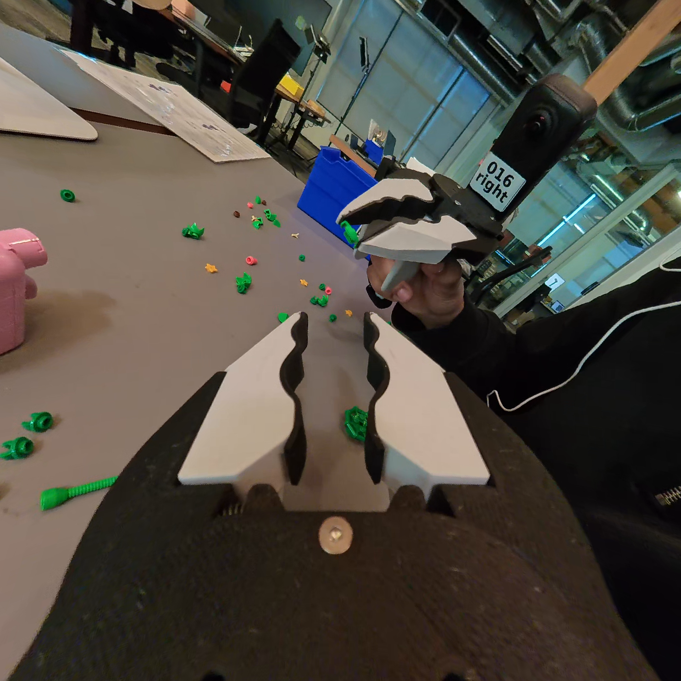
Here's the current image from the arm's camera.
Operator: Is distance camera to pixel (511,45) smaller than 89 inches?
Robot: no
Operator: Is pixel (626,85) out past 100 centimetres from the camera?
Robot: yes
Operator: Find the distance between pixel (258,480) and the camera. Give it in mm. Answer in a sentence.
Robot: From the viewpoint of this photo, pixel (258,480) is 65 millimetres away.
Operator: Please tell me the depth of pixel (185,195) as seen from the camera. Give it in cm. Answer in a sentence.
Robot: From where the picture was taken, pixel (185,195) is about 31.1 centimetres away.
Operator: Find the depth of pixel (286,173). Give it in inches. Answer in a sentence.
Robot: The camera sees pixel (286,173) at a depth of 25.3 inches.
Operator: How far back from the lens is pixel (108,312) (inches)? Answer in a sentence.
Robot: Pixel (108,312) appears at a camera distance of 6.6 inches.
